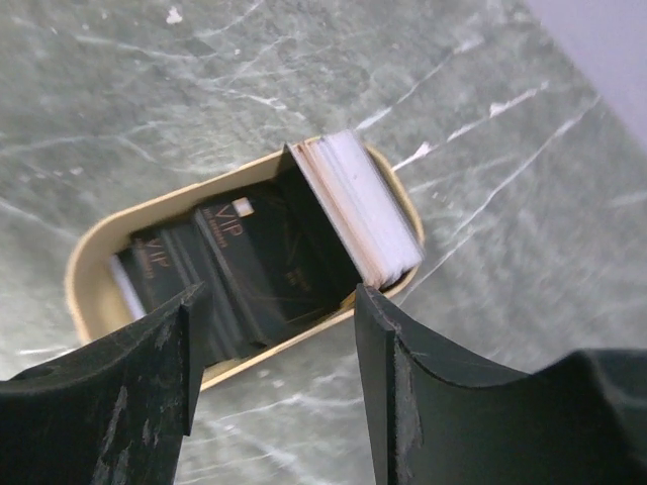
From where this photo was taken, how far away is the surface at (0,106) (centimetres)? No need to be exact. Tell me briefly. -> From the viewpoint of this photo, the surface at (0,106) is 27 cm away.
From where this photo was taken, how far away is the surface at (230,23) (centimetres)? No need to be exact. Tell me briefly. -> From the viewpoint of this photo, the surface at (230,23) is 32 cm away.
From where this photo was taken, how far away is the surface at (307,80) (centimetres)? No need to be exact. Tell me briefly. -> From the viewpoint of this photo, the surface at (307,80) is 32 cm away.
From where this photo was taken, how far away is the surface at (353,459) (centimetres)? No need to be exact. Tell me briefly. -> From the viewpoint of this photo, the surface at (353,459) is 26 cm away.
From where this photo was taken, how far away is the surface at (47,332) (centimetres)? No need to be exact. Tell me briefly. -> From the viewpoint of this photo, the surface at (47,332) is 24 cm away.
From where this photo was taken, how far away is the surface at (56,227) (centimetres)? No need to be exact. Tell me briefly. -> From the viewpoint of this photo, the surface at (56,227) is 26 cm away.
